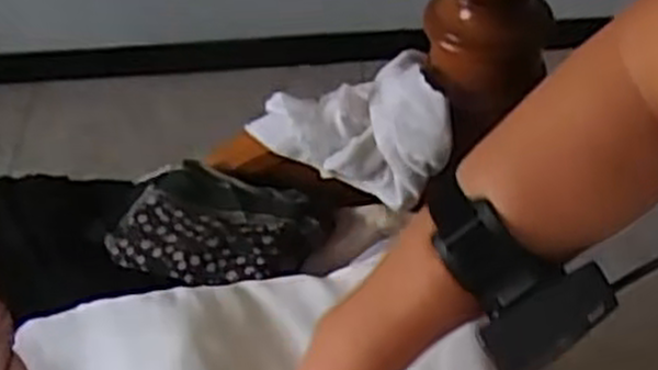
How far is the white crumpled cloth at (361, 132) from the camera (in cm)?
89.7
